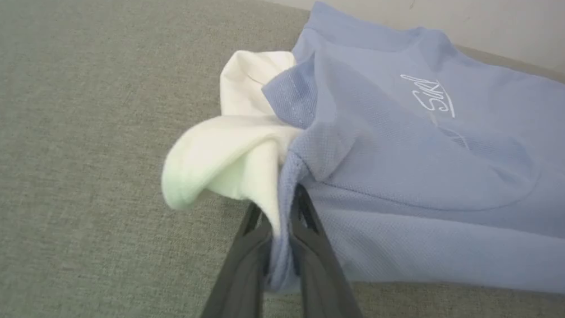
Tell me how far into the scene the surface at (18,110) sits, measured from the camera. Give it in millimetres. 188 mm, roughly.
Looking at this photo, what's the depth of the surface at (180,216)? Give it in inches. It's 6.2 in away.
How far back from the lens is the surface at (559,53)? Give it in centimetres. I'd say 46.7 cm.
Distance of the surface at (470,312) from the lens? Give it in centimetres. Depth: 15.0 cm.
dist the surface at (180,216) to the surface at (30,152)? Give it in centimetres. Looks like 10.8 cm.
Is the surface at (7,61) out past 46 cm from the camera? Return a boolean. False
